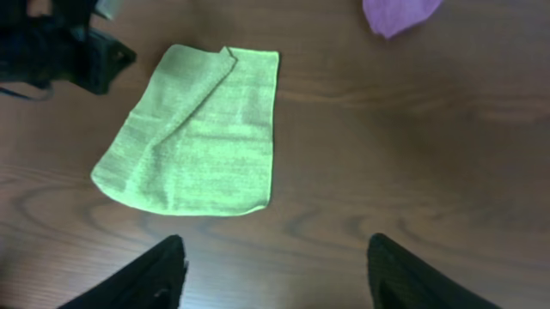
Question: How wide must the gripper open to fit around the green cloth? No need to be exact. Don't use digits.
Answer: Two hundred fifty-six millimetres.

